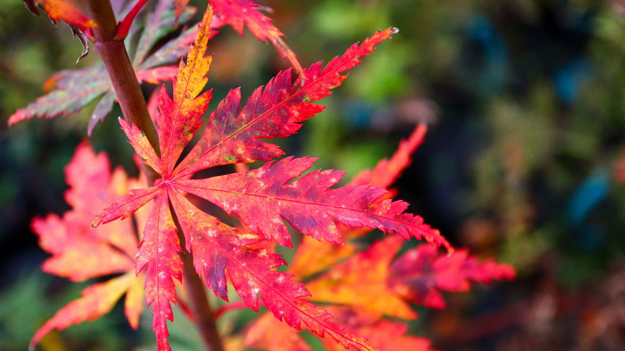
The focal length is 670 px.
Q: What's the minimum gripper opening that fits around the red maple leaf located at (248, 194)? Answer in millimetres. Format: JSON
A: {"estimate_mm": 74}
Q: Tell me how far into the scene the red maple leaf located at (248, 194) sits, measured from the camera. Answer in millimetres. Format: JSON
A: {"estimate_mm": 148}
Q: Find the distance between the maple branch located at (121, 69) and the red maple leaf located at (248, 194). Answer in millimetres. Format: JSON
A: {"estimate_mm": 42}
